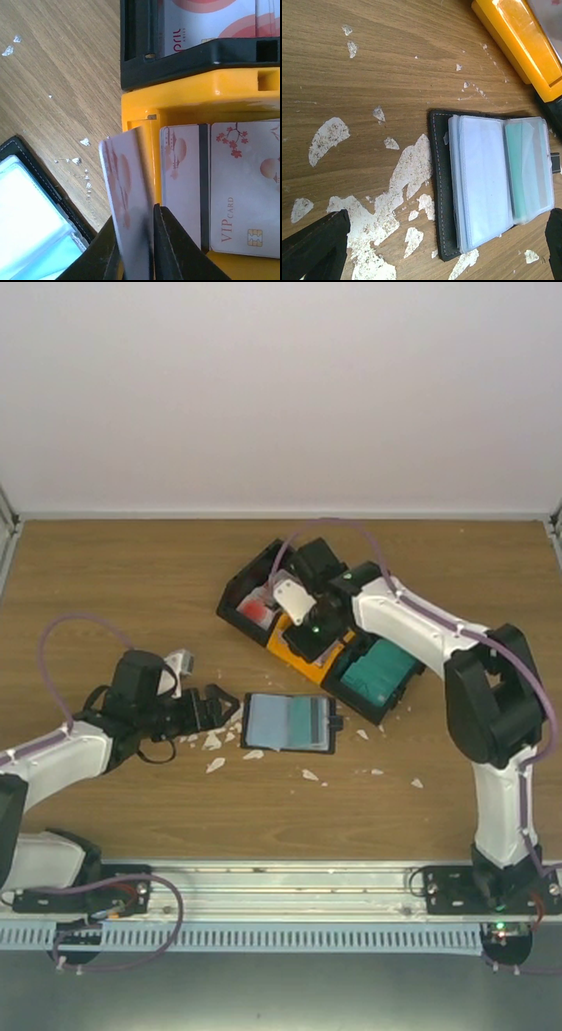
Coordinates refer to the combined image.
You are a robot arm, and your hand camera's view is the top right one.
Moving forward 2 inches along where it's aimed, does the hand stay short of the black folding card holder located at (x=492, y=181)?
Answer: yes
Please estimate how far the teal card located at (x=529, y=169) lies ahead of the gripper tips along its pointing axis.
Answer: approx. 0.112 meters
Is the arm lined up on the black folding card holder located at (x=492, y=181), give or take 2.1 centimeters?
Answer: no
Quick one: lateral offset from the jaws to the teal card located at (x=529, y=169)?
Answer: right: 0.078 meters
